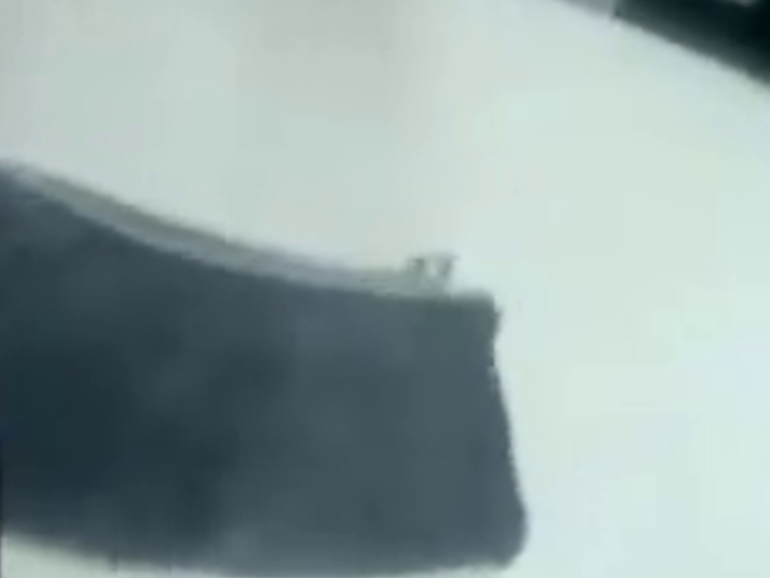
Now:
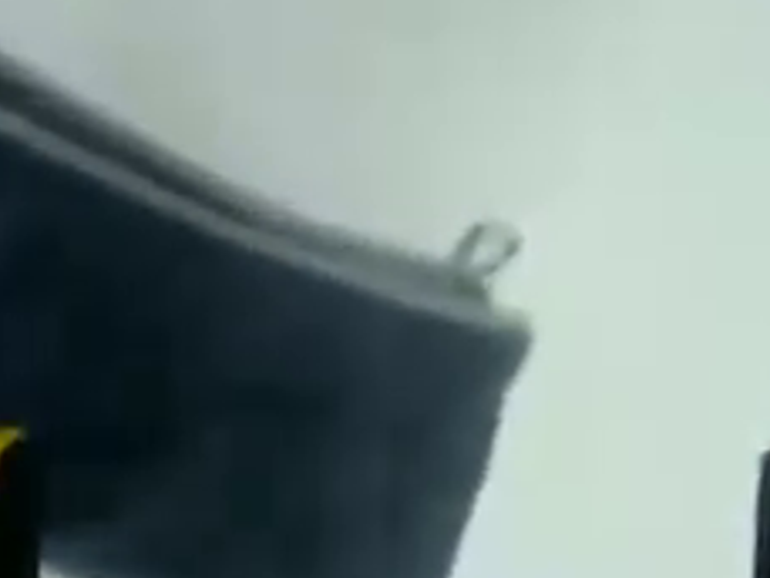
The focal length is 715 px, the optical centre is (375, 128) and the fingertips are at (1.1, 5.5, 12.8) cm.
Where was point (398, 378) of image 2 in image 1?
[419, 349]
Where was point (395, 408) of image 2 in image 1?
[416, 377]
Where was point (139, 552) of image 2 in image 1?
[236, 529]
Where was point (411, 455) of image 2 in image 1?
[448, 400]
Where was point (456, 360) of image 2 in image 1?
[454, 329]
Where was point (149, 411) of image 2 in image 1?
[206, 415]
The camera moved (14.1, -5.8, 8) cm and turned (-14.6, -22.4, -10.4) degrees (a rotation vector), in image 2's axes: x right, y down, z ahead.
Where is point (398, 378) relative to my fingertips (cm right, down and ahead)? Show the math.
In image 1: (419, 349)
Lens distortion: small
Without the rotation = (419, 349) rotated by (14.6, 22.4, 10.4) degrees = (685, 201)
Disparity in x = 685 − 398 = 287 px
Pixels from centre = 685 − 375 = 310 px
Depth = (focal length × move right − pixels from centre × move ahead) / disparity = (715 × 14.1 − 310 × 8) / 287 = (10081.5 − 2480) / 287 = 7601.5 / 287 = 26.5 cm
Right of the camera ≈ 0.9 cm
Down from the camera ≈ 9.7 cm
Offset = (right, down, depth) − fingertips = (0.9, 9.7, 26.5) − (1.1, 5.5, 12.8) = (-0.2, 4.2, 13.7) cm
Between the fingers? no
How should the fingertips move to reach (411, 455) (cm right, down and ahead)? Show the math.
In image 1: (448, 400)
Lens distortion: significant, but it mostly cancels in the depth
Without the rotation = (448, 400) rotated by (14.6, 22.4, 10.4) degrees = (703, 258)
Disparity in x = 703 − 411 = 292 px
Pixels from centre = 703 − 375 = 328 px
Depth = (focal length × move right − pixels from centre × move ahead) / disparity = (715 × 14.1 − 328 × 8) / 292 = (10081.5 − 2624) / 292 = 7457.5 / 292 = 25.5 cm
Right of the camera ≈ 1.4 cm
Down from the camera ≈ 12.7 cm
Offset = (right, down, depth) − fingertips = (1.4, 12.7, 25.5) − (1.1, 5.5, 12.8) = (0.3, 7.2, 12.7) cm
Between the fingers? no
